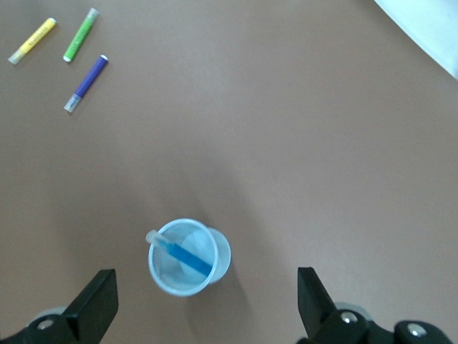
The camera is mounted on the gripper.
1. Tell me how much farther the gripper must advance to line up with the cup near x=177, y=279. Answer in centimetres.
Roughly 24.0 cm.
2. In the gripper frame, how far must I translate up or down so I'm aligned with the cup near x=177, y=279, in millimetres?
Down by 130 mm.
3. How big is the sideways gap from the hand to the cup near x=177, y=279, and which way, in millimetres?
Left by 56 mm.
